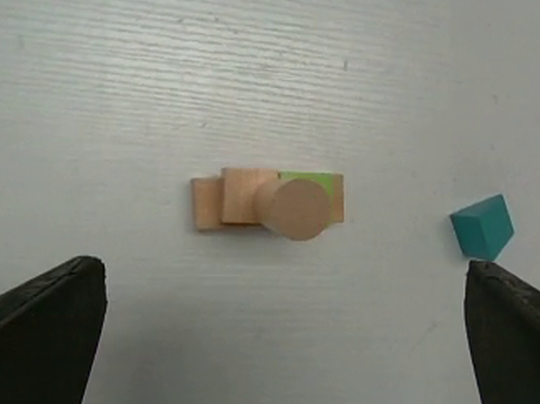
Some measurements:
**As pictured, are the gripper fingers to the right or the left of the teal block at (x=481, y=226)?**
left

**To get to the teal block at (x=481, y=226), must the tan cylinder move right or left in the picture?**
right

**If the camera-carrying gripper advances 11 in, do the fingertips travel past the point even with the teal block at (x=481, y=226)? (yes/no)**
yes

